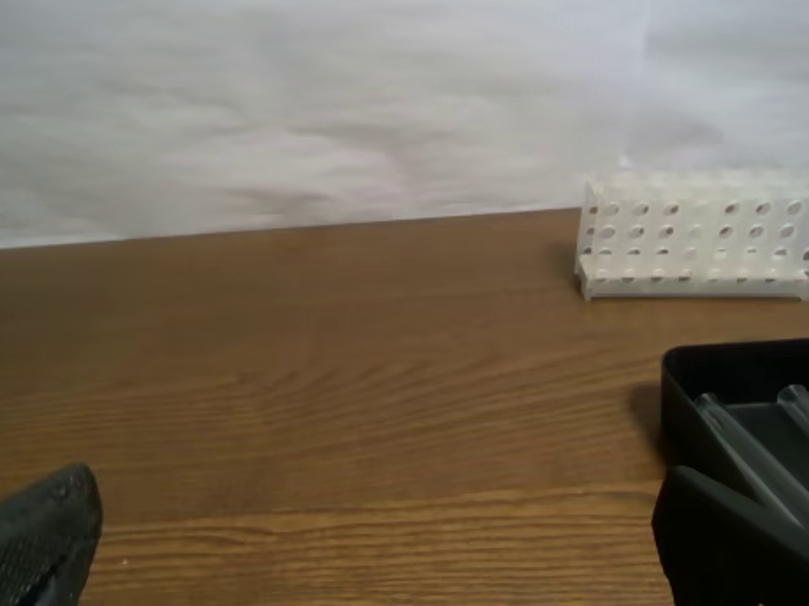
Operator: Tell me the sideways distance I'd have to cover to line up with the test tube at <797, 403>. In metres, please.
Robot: 0.243 metres right
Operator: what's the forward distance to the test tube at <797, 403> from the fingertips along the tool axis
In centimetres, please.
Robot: 22.0 centimetres
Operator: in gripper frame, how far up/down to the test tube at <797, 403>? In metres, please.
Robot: 0.138 metres down
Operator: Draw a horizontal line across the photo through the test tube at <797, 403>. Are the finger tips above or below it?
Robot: below
